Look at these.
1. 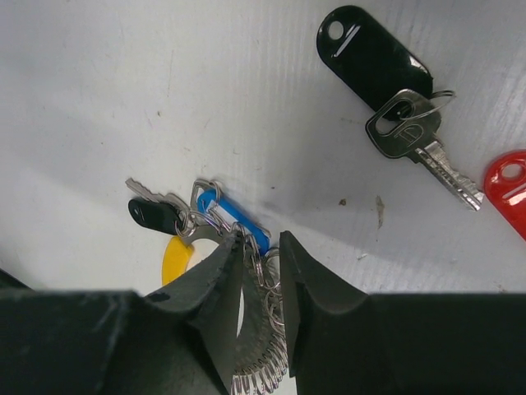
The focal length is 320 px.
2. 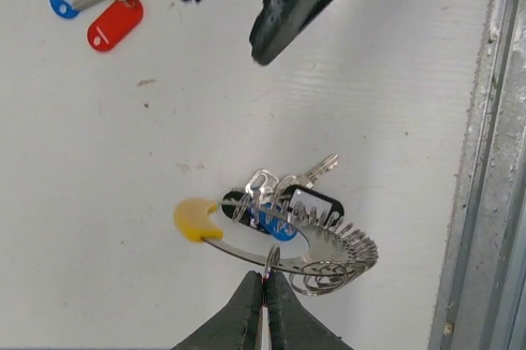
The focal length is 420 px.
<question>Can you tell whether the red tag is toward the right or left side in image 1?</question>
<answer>right</answer>
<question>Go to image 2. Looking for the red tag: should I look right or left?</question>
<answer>left</answer>
